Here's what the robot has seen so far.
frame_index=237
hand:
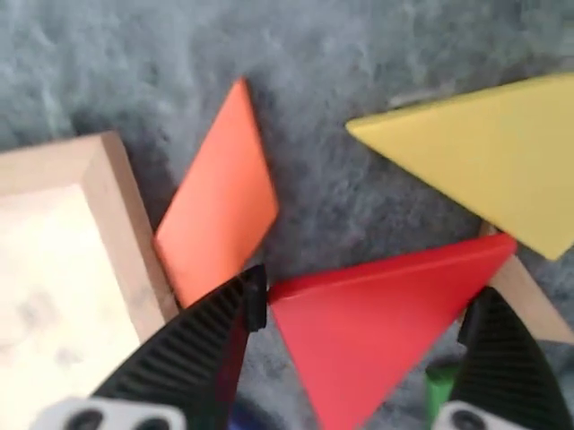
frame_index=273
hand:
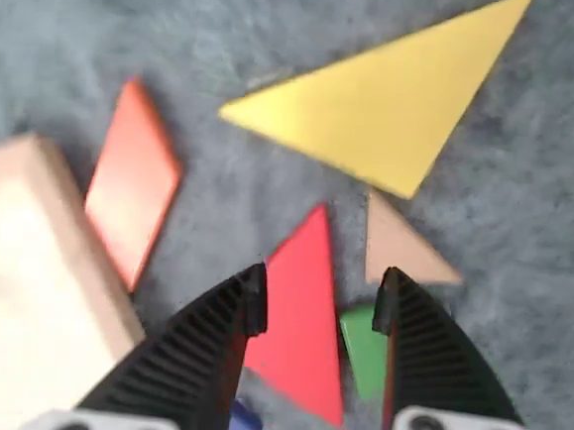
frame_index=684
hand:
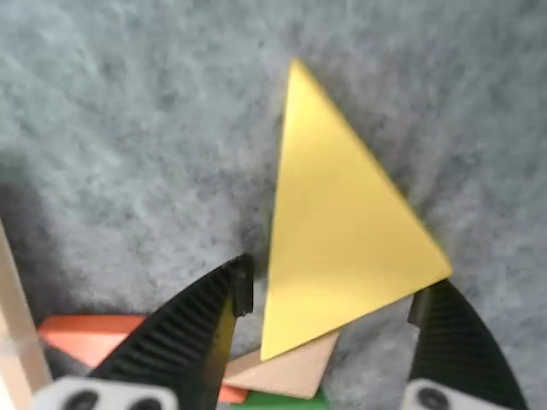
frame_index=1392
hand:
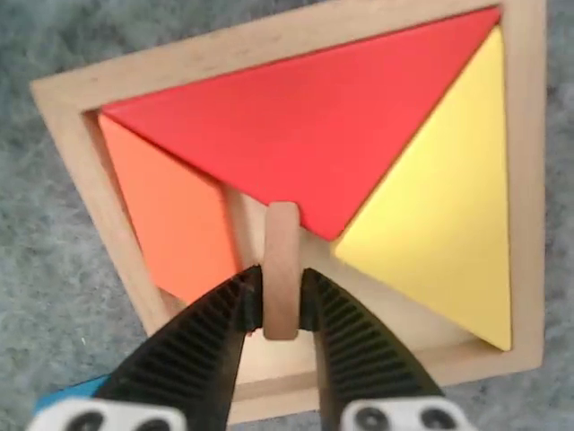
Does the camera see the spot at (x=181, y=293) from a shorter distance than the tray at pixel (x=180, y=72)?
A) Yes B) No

B) No

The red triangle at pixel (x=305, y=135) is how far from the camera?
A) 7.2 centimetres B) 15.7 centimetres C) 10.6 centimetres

C) 10.6 centimetres

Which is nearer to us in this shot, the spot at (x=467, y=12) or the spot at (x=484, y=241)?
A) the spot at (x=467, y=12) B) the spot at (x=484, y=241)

A) the spot at (x=467, y=12)

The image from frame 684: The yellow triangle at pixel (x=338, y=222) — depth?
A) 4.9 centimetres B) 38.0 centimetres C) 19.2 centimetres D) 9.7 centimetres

D) 9.7 centimetres

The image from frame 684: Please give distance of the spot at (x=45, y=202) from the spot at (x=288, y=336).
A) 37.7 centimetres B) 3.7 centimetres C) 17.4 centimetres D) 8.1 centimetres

D) 8.1 centimetres

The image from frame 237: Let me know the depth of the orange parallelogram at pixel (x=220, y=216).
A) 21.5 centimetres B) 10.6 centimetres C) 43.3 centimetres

B) 10.6 centimetres

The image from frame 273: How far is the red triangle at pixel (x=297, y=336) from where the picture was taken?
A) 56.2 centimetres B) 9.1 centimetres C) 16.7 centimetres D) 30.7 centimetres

C) 16.7 centimetres

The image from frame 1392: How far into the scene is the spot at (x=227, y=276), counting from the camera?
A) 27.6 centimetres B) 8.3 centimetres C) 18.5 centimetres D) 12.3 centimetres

D) 12.3 centimetres

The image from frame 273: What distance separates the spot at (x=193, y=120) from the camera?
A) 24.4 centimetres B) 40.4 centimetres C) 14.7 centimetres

C) 14.7 centimetres

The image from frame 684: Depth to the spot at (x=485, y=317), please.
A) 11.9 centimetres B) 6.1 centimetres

A) 11.9 centimetres

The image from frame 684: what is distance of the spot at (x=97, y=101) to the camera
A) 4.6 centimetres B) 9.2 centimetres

B) 9.2 centimetres

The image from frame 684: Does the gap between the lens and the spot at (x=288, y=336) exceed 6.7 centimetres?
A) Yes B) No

A) Yes

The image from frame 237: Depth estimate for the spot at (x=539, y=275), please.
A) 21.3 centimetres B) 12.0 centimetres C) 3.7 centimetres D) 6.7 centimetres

B) 12.0 centimetres

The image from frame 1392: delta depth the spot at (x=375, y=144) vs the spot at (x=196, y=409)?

2.8 centimetres

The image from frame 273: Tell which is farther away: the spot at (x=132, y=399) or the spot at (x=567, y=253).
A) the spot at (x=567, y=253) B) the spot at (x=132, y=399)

A) the spot at (x=567, y=253)

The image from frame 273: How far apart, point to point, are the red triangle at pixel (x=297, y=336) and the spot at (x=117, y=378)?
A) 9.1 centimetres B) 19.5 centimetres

A) 9.1 centimetres

